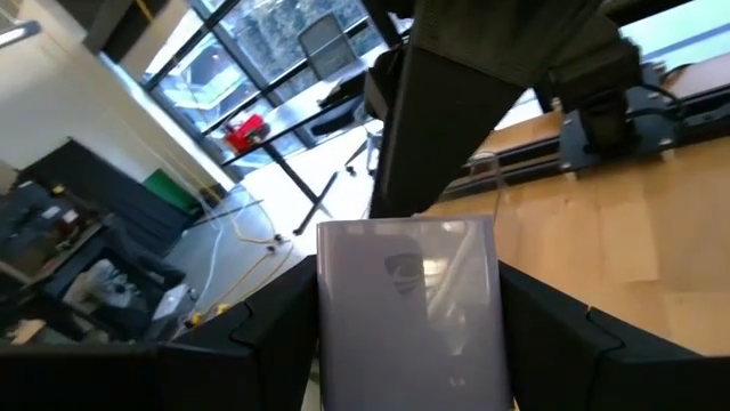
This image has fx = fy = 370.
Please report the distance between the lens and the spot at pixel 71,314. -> 2.704 m
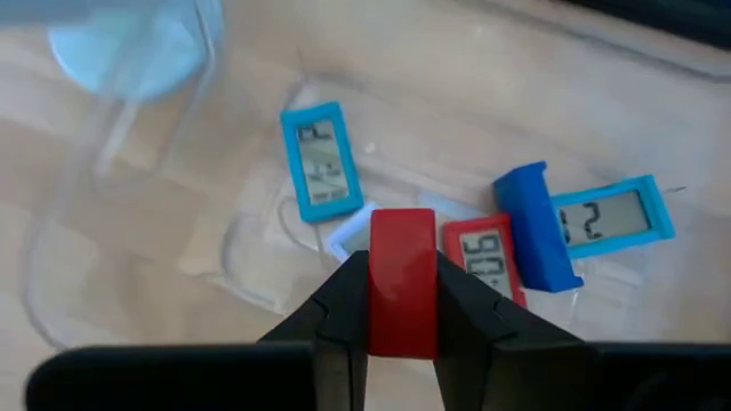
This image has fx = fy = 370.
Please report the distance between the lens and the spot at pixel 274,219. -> 0.215 m
